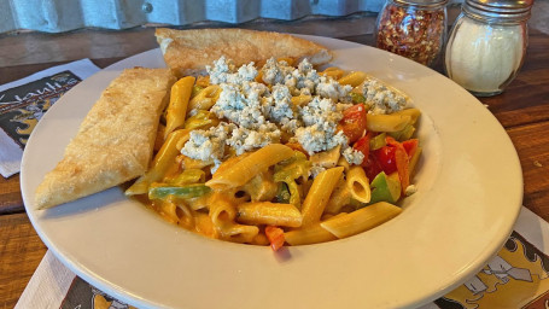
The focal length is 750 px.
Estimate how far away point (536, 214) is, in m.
0.467
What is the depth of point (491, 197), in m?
0.416
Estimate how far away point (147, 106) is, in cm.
47.3
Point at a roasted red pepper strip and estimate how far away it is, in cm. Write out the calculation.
Pixel: (401, 162)
Edges: (392, 138), (404, 191)
Apparent size = √((404 - 392)² + (191 - 138)²) = 54 px
True size ≈ 3.3 cm
Distance from the camera = focal length × true size / apparent size = 750 × 3.3 / 54 = 45.8 cm
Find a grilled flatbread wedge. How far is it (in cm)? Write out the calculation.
Pixel: (232, 47)
Edges: (161, 47), (331, 53)
Apparent size = √((331 - 161)² + (53 - 47)²) = 170 px
True size ≈ 12.6 cm
Distance from the camera = focal length × true size / apparent size = 750 × 12.6 / 170 = 55.6 cm
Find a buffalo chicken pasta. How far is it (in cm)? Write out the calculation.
Pixel: (280, 153)
Edges: (126, 192), (418, 146)
Apparent size = √((418 - 126)² + (192 - 146)²) = 296 px
True size ≈ 17.6 cm
Distance from the camera = focal length × true size / apparent size = 750 × 17.6 / 296 = 44.6 cm
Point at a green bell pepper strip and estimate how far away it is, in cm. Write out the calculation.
Pixel: (177, 191)
Edges: (149, 192), (210, 190)
Apparent size = √((210 - 149)² + (192 - 190)²) = 61 px
True size ≈ 3.5 cm
Distance from the camera = focal length × true size / apparent size = 750 × 3.5 / 61 = 43.0 cm
